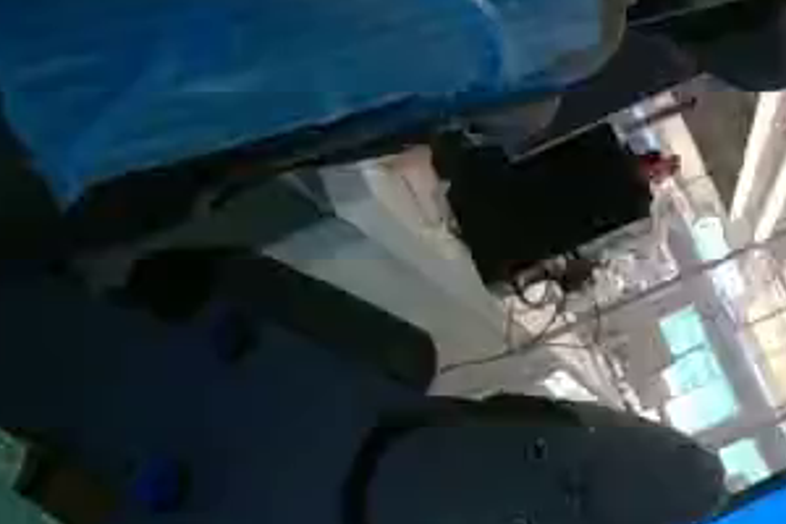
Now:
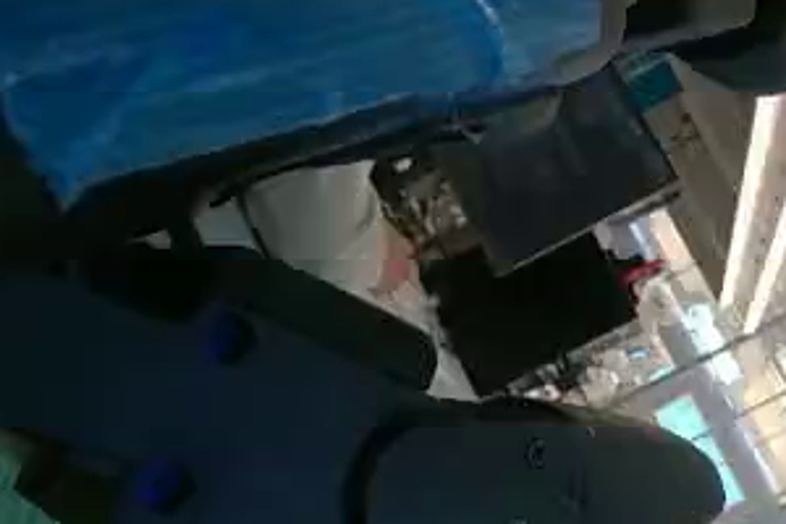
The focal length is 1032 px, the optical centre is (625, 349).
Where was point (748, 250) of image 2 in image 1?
[762, 160]
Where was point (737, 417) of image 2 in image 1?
[738, 331]
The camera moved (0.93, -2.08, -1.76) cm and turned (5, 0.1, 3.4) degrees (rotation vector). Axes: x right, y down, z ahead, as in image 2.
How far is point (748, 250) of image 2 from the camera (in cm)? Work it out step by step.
Match in image 1: (762, 160)
Lens distortion: small
Without the rotation = (762, 160) rotated by (-5, -0.1, -3.4) degrees = (750, 244)
Shift in y = 244 - 250 = -6 px, too small to triangulate
Estimated depth: about 555.3 cm
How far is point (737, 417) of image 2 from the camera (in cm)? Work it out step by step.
Match in image 1: (738, 331)
Lens distortion: small
Without the rotation = (738, 331) rotated by (-5, -0.1, -3.4) degrees = (738, 414)
Shift in y = 414 - 417 = -3 px, too small to triangulate
Estimated depth: about 535.3 cm
